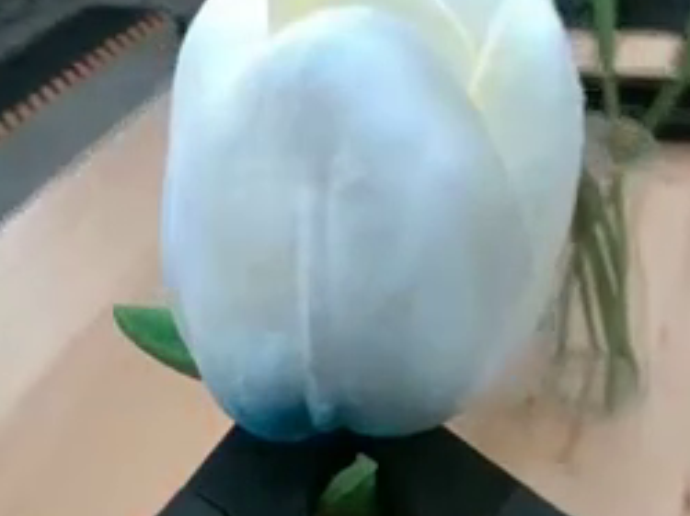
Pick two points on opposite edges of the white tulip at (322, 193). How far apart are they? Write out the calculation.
Physical size ≈ 4.5 cm
Edges: (160, 234), (583, 130)
Size in the image = sqrt((583 - 160)^2 + (234 - 130)^2) = 436 px
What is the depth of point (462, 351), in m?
0.09
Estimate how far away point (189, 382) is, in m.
0.30
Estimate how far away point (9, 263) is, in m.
0.39
